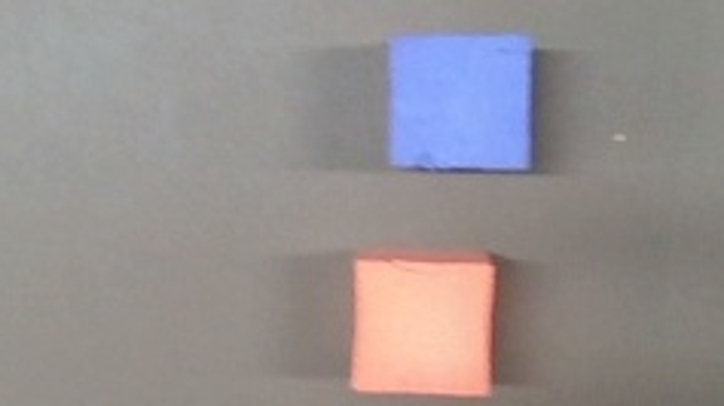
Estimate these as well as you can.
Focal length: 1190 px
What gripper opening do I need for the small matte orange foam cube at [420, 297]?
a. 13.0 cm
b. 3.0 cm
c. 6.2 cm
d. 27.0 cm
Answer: c
